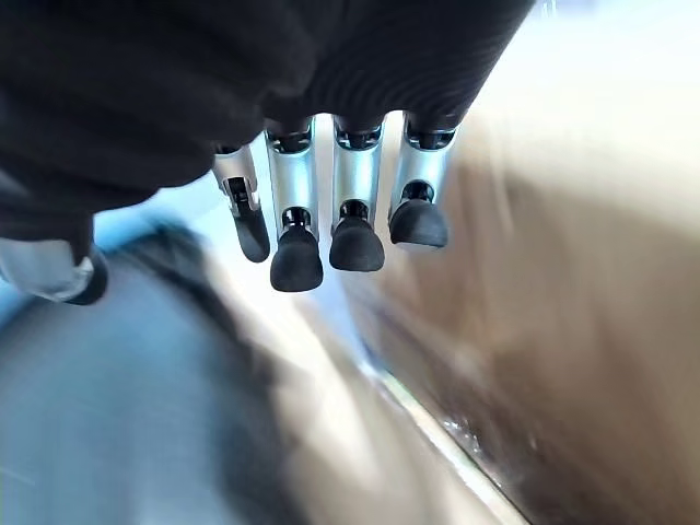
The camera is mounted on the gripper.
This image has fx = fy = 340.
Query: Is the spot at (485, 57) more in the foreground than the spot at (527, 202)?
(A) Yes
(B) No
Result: (A)
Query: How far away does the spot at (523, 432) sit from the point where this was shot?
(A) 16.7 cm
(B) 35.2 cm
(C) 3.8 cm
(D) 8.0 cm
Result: (A)
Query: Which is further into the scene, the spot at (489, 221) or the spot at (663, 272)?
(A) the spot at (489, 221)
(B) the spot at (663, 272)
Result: (A)
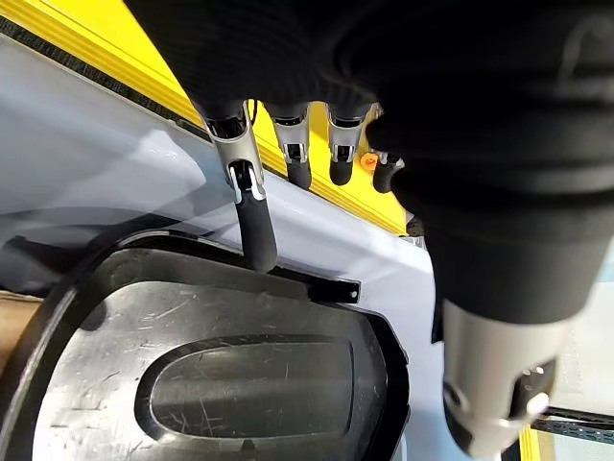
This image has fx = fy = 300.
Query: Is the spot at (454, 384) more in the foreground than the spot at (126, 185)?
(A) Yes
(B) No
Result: (A)
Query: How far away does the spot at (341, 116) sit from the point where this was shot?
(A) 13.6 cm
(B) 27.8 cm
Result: (A)
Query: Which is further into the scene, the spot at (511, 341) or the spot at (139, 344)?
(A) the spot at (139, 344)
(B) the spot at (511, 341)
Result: (A)
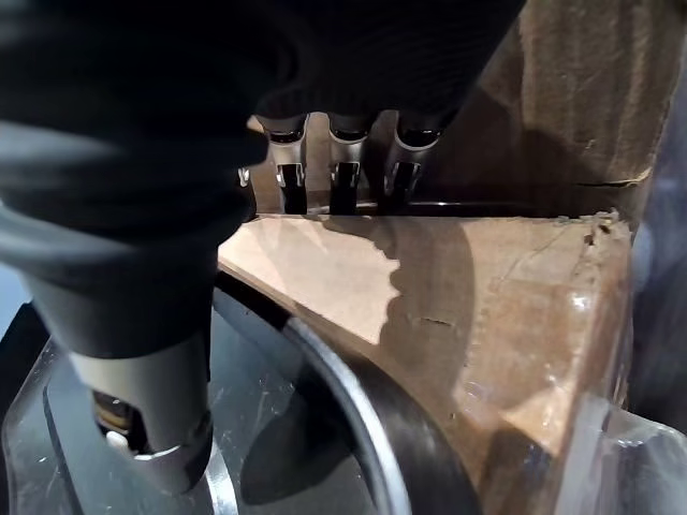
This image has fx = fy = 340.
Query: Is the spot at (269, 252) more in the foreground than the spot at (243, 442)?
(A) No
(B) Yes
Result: (A)
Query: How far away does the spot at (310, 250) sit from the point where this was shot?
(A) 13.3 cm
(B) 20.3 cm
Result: (A)
